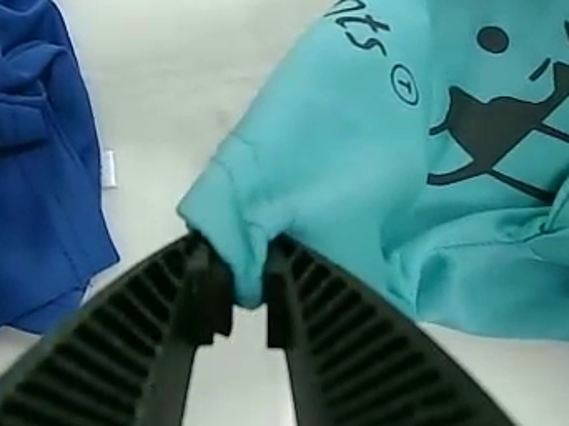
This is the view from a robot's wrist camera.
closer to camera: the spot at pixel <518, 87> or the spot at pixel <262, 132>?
spot at pixel <262, 132>
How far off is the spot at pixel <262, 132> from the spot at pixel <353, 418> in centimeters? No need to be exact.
7
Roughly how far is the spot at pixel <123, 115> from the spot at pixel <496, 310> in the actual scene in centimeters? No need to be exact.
15
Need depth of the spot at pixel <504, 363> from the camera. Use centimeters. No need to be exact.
25
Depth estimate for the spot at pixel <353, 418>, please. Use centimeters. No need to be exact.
9
